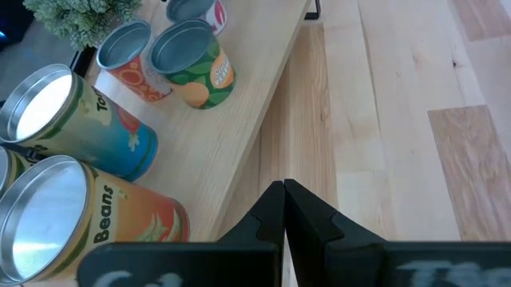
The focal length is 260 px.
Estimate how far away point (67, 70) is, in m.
0.191
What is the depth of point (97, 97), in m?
0.202
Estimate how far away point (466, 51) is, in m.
0.252
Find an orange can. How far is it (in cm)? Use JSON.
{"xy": [73, 210], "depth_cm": 13.0}
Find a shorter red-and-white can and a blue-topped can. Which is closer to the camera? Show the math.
Shorter red-and-white can: pixel (215, 11), depth ≈ 29.5 cm
Blue-topped can: pixel (62, 119), depth ≈ 17.6 cm
Depths: 17.6 < 29.5
Closer to the camera: blue-topped can
